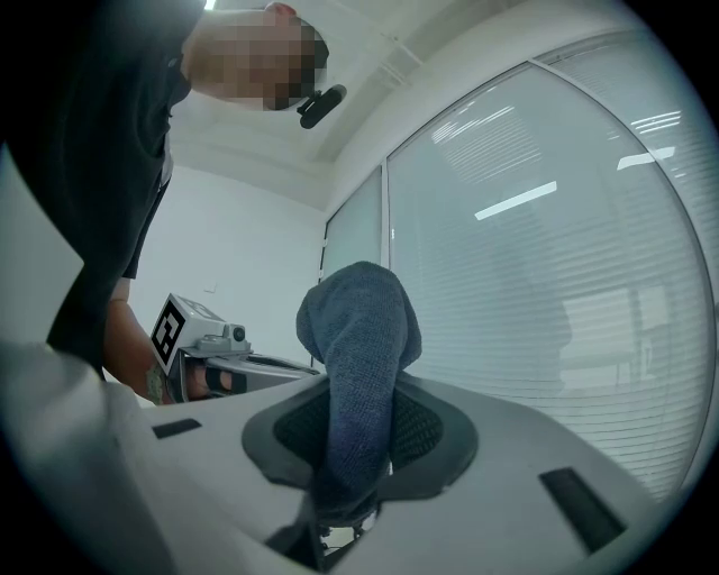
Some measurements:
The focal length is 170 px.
[request] Estimate the real-world distance between the surface at <287, 306> and the surface at <416, 220>. Measure in centimeters. Round it.
[reply] ~120 centimetres
[request] Estimate depth: the surface at <274, 288>. Measure in centimeters. Round it.
[reply] ~135 centimetres
[request] depth of the surface at <294, 208>
Measure in centimeters. Round it.
[reply] ~158 centimetres
[request] Which is at a greater distance from the camera, the surface at <287, 306> or the surface at <321, 252>?
[reply] the surface at <321, 252>
[request] What is the depth value of the surface at <465, 244> (centimeters)? Round it.
[reply] ~52 centimetres
[request] Which is nearer to us in this shot, the surface at <407, 155> or the surface at <416, 220>?
[reply] the surface at <416, 220>
[request] Can you measure the surface at <274, 288> to the surface at <407, 155> (centimeters)? Round it.
[reply] ~138 centimetres
[request] How far from the surface at <294, 208> is the surface at <465, 244> (centimeters)? Round it.
[reply] ~162 centimetres
